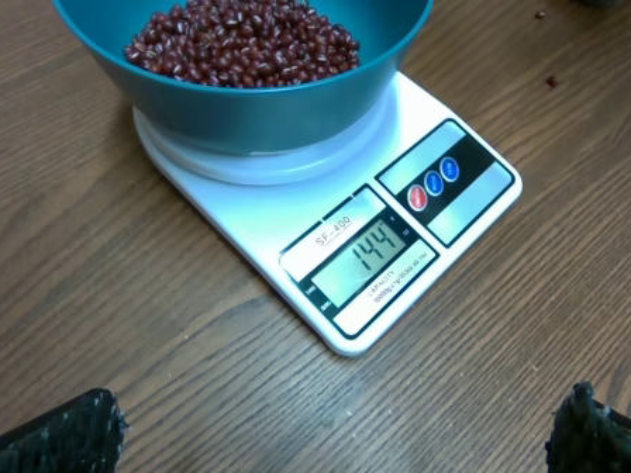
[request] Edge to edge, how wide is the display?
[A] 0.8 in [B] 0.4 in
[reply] A
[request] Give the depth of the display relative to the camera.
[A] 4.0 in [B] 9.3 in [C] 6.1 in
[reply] B
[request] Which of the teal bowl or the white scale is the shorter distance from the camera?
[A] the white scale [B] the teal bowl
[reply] B
